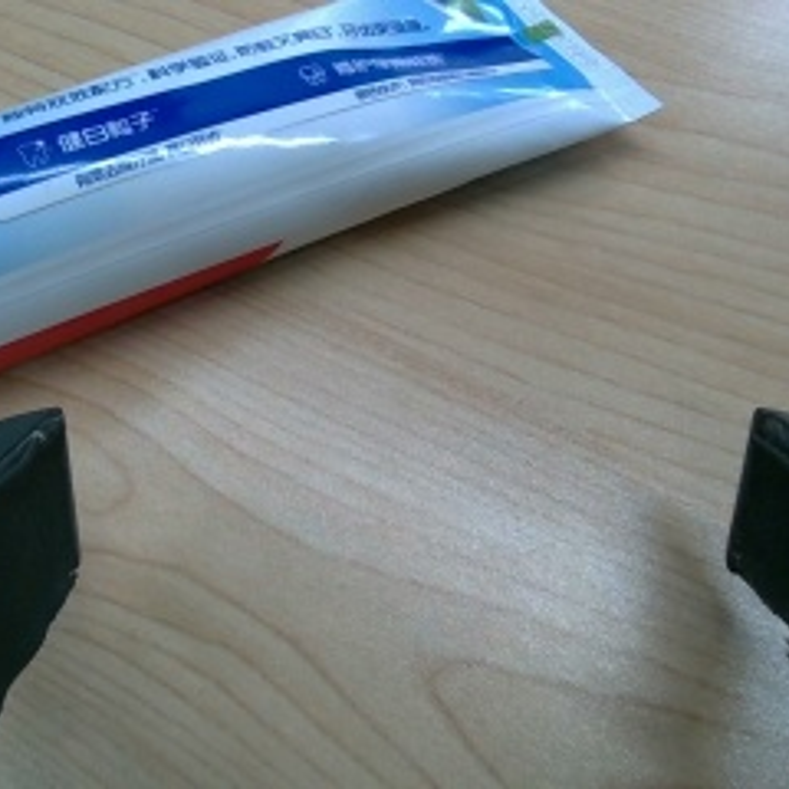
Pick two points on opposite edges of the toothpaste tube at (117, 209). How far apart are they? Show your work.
Real size ~ 3.6 cm
Endpoints: (75, 89), (150, 303)
Size in the image = sqrt((150 - 75)**2 + (303 - 89)**2) = 227 px
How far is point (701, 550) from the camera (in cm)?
10.7
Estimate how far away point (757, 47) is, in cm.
15.4
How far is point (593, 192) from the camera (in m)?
0.14
